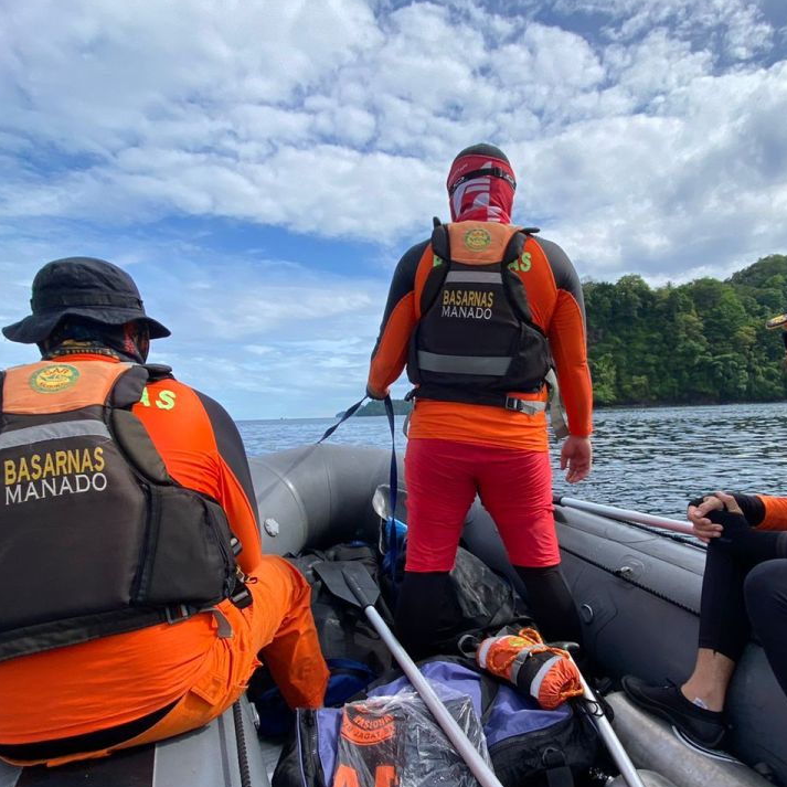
Do you know how wide the orange and white rolled gear at (532,666) is?
Answer:
0.13 meters
Give me the range from the camera to the black shoe at (678,711).
Answer:
1.63 meters
Work out how far the orange and white rolled gear at (532,666) is from the camera's viewpoint.
Answer:
1.69 meters
Work out how far the orange and white rolled gear at (532,666) is from the black shoe at (678,711).
Answer:
0.35 meters
